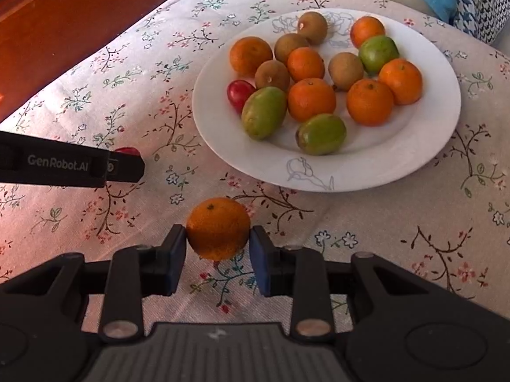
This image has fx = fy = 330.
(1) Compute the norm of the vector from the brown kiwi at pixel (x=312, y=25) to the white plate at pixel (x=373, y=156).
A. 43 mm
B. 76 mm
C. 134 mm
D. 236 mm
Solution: C
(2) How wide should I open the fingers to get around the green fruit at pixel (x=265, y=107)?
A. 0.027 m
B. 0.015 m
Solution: A
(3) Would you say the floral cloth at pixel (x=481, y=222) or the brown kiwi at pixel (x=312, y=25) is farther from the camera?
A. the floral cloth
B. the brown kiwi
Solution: B
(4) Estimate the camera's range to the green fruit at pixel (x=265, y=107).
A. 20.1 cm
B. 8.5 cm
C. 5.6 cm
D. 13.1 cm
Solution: A
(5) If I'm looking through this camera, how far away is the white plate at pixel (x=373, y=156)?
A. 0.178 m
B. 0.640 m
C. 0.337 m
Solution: A
